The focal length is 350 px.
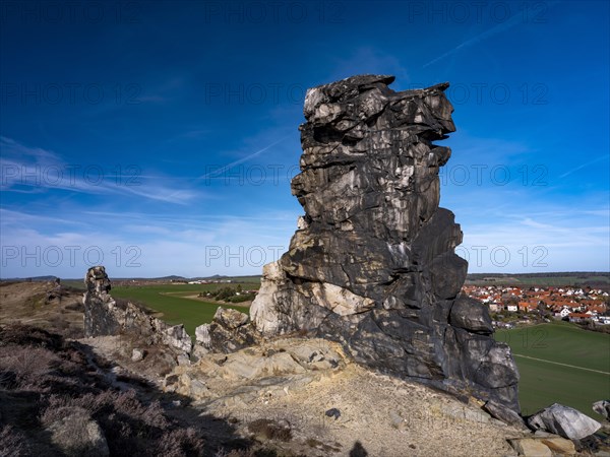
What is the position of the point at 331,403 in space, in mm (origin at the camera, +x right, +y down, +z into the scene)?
(1319, 8589, 17188)

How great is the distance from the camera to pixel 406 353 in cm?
2011

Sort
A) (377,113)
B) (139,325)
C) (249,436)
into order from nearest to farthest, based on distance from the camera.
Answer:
(249,436), (377,113), (139,325)

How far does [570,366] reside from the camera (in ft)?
137

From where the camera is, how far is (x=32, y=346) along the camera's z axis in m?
21.4

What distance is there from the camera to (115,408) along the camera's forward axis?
1124cm

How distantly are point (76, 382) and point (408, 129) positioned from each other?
73.4 feet

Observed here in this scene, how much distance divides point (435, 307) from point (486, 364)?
13.8 ft

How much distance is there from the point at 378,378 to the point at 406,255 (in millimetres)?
7512

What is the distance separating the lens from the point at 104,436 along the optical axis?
8.10 meters

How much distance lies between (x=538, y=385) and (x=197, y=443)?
32.9m

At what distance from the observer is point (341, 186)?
24328 mm

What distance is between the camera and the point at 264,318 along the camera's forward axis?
24.5m

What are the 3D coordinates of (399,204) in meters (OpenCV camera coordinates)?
(6.03, -1.53, 22.48)

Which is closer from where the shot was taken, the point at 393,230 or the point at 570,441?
the point at 570,441

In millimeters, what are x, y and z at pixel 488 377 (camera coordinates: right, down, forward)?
(10678, 8667, 20422)

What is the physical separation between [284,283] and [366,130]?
12.1m

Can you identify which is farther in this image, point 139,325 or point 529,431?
point 139,325

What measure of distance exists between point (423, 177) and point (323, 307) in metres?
10.9

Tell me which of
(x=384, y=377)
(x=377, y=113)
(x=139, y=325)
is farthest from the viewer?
(x=139, y=325)

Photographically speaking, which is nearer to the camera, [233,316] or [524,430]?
[524,430]

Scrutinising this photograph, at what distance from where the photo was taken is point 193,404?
1814cm

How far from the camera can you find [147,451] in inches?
338
